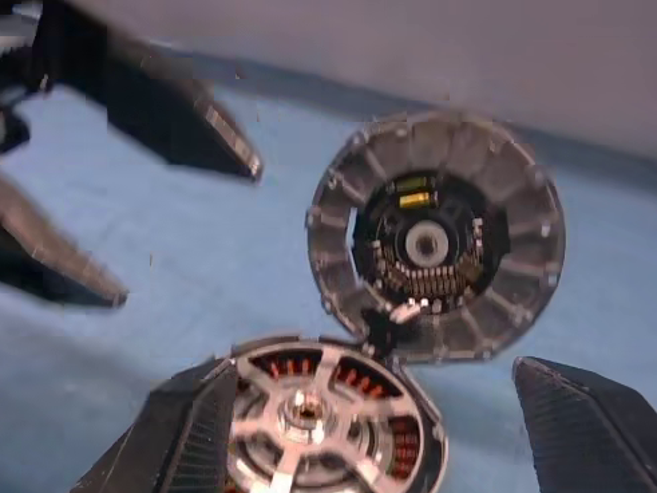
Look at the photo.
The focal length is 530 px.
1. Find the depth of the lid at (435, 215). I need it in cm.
19.0 centimetres
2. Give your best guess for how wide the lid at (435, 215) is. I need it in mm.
91 millimetres
